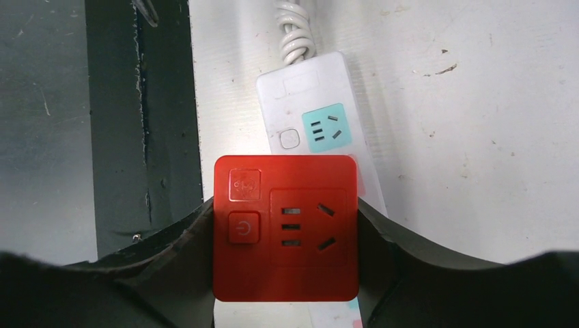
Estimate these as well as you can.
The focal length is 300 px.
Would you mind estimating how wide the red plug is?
56 millimeters
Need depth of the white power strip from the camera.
237 millimeters
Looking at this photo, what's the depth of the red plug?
115 millimeters
